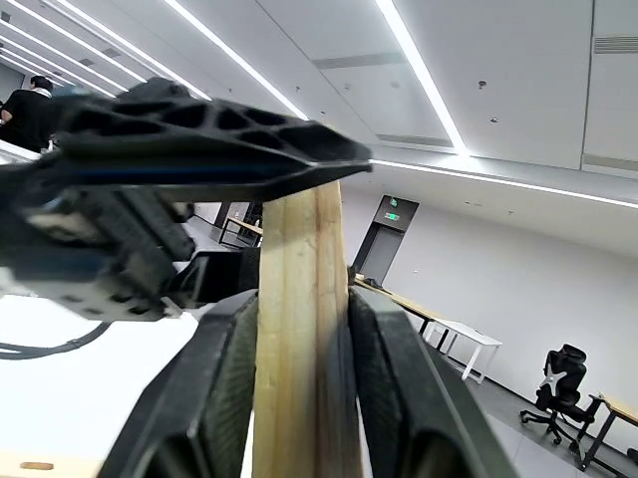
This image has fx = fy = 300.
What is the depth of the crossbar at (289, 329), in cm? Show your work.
True size ≈ 2.5 cm
Edge pixels: (257, 329), (347, 329)
Apparent size = 347 − 257 = 90 px
Depth = focal length × true size ÷ apparent size = 300 × 2.5 ÷ 90 = 8.3 cm
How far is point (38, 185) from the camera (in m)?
0.091
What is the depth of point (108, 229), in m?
0.099
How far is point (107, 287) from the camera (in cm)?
10.7
